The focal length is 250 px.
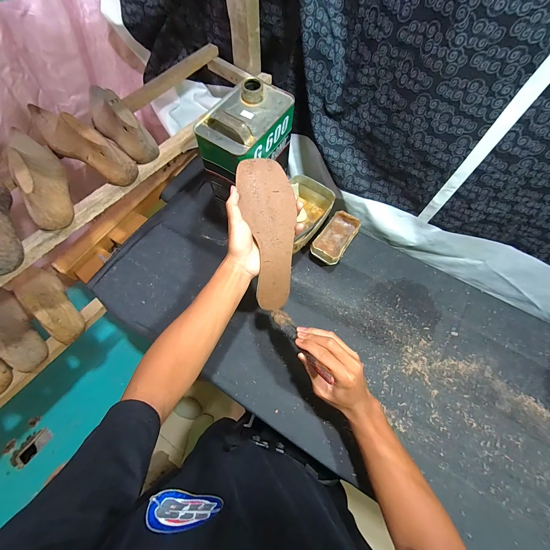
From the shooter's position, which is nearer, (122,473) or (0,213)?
(122,473)

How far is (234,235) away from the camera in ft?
1.200

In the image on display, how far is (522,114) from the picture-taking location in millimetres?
436

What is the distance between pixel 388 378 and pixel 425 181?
46.4cm

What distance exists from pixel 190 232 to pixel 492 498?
2.499 ft

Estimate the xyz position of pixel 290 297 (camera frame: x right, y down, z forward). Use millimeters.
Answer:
(35, 49, 554)

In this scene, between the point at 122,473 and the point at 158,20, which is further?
the point at 158,20

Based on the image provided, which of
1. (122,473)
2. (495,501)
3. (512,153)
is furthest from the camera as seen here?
(512,153)

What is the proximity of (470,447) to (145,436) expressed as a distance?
0.516 m

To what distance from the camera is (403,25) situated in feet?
1.398

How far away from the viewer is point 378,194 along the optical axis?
2.318 ft

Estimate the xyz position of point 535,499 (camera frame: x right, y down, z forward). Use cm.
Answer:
(41.8, 36.1, 40.6)

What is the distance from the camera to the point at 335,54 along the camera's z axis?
526 mm

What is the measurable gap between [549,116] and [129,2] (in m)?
0.900

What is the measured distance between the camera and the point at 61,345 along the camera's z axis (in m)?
0.515

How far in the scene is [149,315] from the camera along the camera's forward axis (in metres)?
0.523

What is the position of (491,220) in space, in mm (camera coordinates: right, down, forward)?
(524, -133, 612)

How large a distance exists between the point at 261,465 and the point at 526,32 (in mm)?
705

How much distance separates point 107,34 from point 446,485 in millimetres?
1266

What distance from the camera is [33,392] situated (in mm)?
680

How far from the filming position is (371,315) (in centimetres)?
56.2

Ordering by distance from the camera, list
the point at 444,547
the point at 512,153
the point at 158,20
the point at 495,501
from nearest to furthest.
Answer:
the point at 444,547, the point at 495,501, the point at 512,153, the point at 158,20

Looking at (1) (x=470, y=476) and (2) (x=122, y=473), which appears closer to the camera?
(2) (x=122, y=473)
